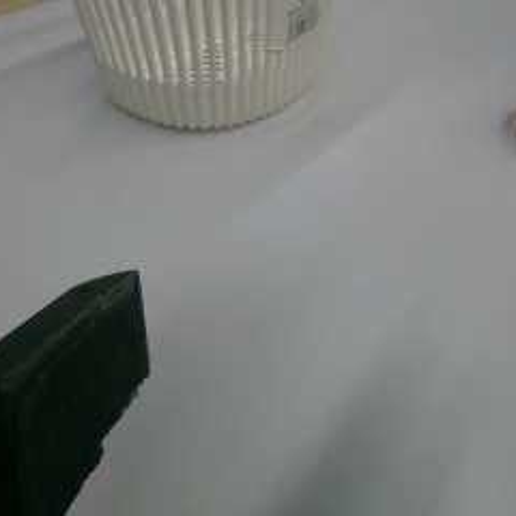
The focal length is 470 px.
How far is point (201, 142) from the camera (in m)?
0.268
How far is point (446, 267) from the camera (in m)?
0.230
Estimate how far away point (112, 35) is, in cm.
23.2
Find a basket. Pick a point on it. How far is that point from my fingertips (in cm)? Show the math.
Where the fingertips would meet: at (366, 289), depth ≈ 11.4 cm
Basket: at (207, 63), depth ≈ 23.8 cm
Forward = object depth - fingertip depth = 23.8 - 11.4 = 12.4 cm
Right of the fingertips ≈ -7.1 cm
Down from the fingertips ≈ -10.7 cm
Straight-line distance = √(forward² + right² + down²) = √(12.4² + (-7.1)² + (-10.7)²) = 17.9 cm
